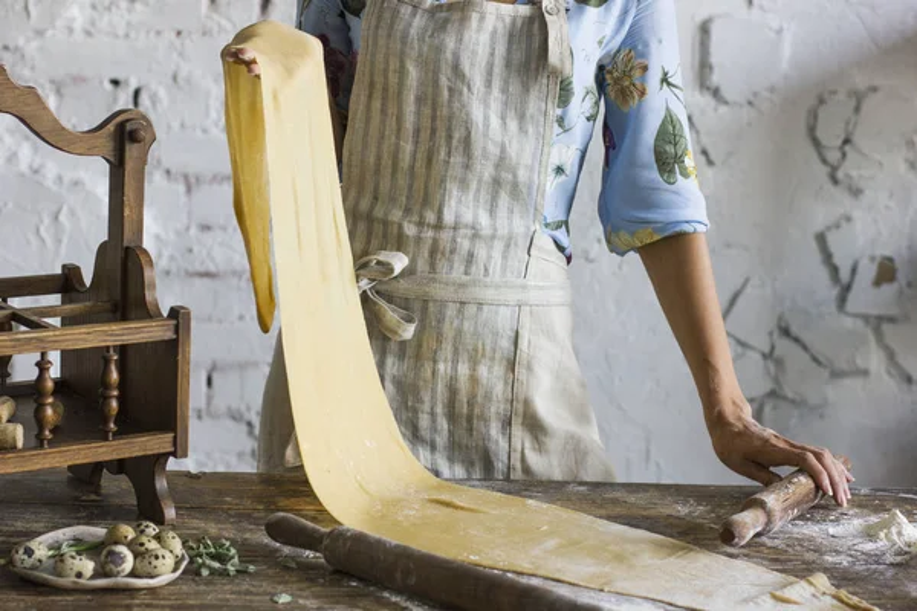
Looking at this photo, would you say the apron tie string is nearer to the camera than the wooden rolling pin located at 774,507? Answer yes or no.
No.
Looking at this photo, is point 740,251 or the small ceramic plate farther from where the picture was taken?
Point 740,251.
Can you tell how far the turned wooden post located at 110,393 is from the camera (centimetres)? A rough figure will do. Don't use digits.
Two hundred two centimetres.
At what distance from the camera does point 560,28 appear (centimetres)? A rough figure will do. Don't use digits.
Two hundred thirty-nine centimetres.
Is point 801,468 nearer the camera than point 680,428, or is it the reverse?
Point 801,468.
